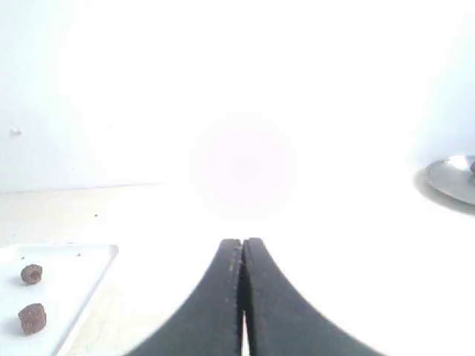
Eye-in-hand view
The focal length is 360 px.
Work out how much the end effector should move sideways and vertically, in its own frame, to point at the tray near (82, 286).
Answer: left by 185 millimeters and down by 223 millimeters
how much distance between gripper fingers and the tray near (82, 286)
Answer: 395 millimeters
